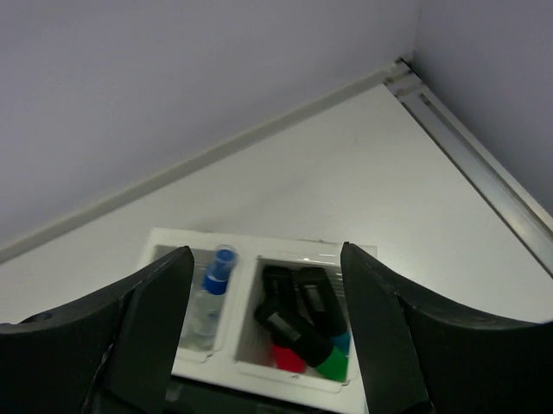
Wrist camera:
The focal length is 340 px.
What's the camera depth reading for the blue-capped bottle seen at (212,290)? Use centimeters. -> 26.6 cm
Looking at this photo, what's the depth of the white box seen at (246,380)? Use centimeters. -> 21.6 cm
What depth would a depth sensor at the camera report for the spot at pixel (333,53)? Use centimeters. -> 46.6 cm
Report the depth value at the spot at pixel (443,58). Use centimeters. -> 45.4 cm
